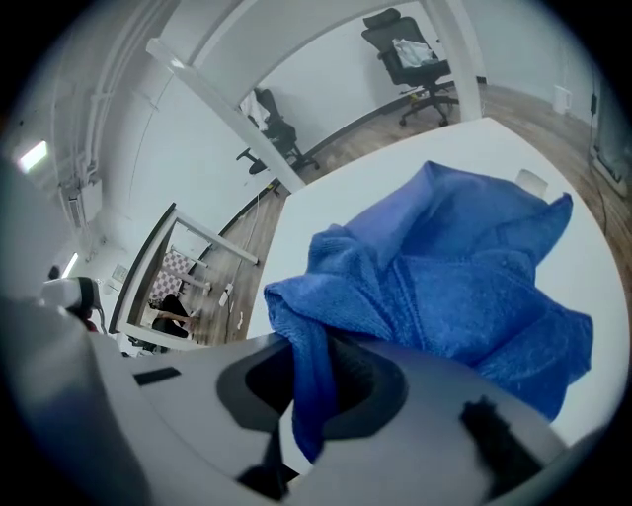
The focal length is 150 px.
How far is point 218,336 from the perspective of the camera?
1058mm

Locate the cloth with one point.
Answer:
(444,287)

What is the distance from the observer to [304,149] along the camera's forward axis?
1.745 meters

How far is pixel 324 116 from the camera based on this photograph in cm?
141.8

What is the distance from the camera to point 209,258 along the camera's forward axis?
2.488 metres

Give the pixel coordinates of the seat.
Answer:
(407,81)

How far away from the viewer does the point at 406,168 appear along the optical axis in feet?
0.497

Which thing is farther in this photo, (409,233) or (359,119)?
(359,119)

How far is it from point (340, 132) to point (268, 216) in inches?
55.05

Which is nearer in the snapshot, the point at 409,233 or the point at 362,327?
the point at 362,327

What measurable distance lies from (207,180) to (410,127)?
2594 mm

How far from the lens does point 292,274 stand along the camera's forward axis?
180mm

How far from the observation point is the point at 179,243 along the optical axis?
254.0 cm

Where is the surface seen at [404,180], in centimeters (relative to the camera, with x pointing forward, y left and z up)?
(14.6, -9.8, 8.4)

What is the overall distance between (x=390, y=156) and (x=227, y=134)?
221.7 centimetres

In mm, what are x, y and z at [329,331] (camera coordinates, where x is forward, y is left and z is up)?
(94, -8, -53)

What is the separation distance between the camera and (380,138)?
105.9cm

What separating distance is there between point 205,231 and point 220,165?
1489mm

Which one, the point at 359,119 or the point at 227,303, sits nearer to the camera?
the point at 227,303
